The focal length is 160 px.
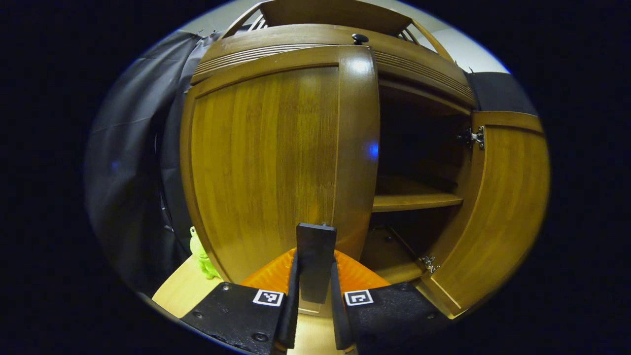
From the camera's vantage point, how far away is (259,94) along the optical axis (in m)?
0.12

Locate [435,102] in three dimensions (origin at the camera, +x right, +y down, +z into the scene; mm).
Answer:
(210, -154, 188)

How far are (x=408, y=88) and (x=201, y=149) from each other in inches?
12.23

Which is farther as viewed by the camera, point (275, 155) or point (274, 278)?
point (275, 155)

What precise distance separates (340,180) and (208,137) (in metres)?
0.16

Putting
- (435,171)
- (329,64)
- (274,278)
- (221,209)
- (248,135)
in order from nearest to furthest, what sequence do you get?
(274,278) → (329,64) → (248,135) → (221,209) → (435,171)

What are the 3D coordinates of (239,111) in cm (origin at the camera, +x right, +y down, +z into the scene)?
(-7.9, -7.9, 13.4)

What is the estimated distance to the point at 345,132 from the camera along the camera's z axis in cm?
11.7

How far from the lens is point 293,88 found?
11.8 centimetres

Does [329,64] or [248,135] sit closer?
[329,64]

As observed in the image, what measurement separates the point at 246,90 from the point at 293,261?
185mm

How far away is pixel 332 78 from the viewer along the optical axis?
108 mm

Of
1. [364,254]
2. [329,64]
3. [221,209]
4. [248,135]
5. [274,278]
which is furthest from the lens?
[364,254]

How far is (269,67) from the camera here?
0.11 m

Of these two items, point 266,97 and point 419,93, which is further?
point 419,93

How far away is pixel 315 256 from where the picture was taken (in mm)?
108

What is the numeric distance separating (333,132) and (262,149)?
0.223 ft

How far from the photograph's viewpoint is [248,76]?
120mm

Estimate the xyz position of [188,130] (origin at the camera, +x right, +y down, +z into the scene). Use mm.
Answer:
(-174, -75, 153)

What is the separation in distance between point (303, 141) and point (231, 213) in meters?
0.13

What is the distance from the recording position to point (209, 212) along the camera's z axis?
18.1 centimetres

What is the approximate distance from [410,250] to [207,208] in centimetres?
55.0

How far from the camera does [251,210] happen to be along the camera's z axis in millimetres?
161
